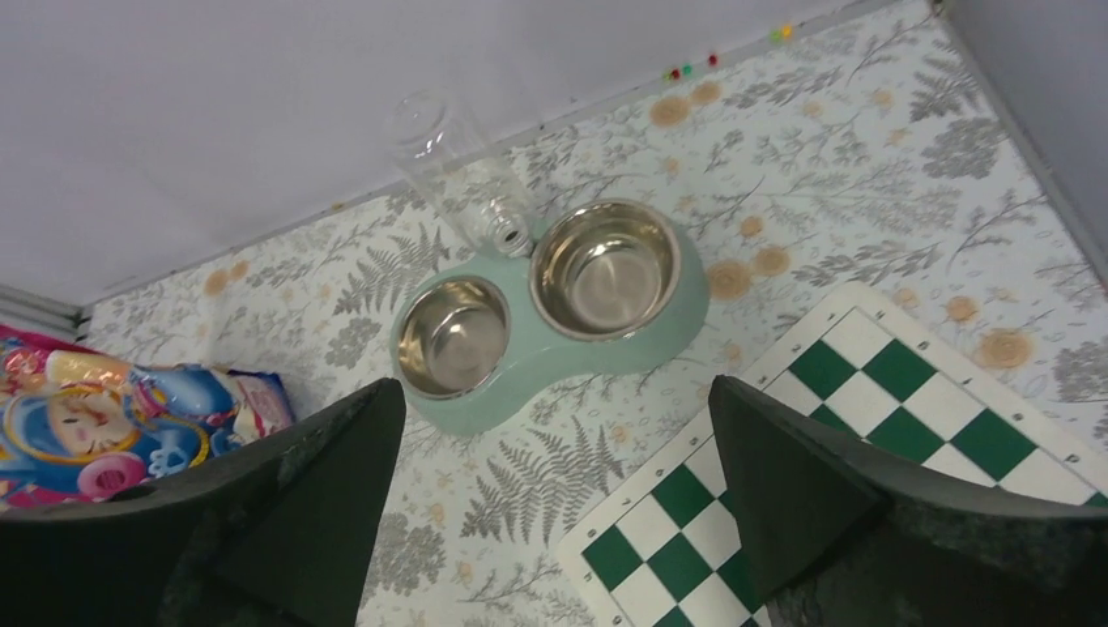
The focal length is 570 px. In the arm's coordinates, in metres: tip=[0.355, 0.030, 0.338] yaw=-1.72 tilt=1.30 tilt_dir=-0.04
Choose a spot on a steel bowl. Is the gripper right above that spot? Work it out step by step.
Steel bowl: at (605, 260)
Going straight down, the gripper lands at: (715, 501)
Gap right in the image ≈ -0.072 m
Gap up in the image ≈ 0.210 m
Image right, in the arm's axes = (cos(yaw), sin(yaw)) = (cos(-1.72), sin(-1.72)) = (-0.149, -0.989)
Image up, in the arm's axes = (-sin(yaw), cos(yaw)) = (0.989, -0.149)
Move = gap right × image right + gap up × image up = -0.072 × (-0.149, -0.989) + 0.210 × (0.989, -0.149) = (0.218, 0.040) m
Goal = tip + move = (0.355, 0.030) + (0.218, 0.040) = (0.573, 0.070) m
Distance to move = √(0.218² + 0.040²) = 0.222 m
Lined up (within 0.02 m)? 0.222 ≥ 0.02, so no
